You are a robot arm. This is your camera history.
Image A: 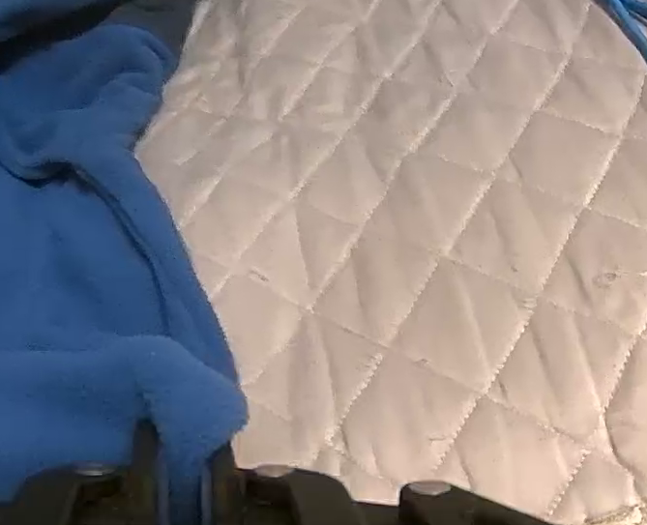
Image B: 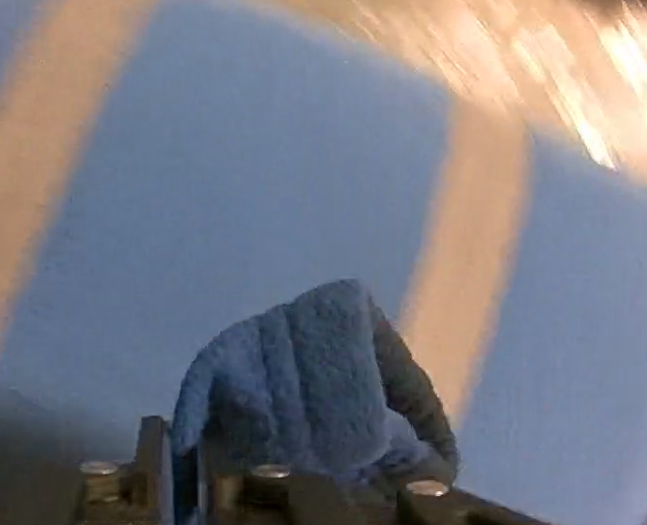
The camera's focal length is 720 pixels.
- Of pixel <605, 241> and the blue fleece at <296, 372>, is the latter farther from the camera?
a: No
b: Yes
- a
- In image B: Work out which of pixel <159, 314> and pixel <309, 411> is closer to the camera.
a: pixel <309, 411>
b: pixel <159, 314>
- a
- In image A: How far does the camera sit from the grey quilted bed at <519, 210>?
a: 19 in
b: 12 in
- b
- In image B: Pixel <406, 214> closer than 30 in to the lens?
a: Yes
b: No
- a
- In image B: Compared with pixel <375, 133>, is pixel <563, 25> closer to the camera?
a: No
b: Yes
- a
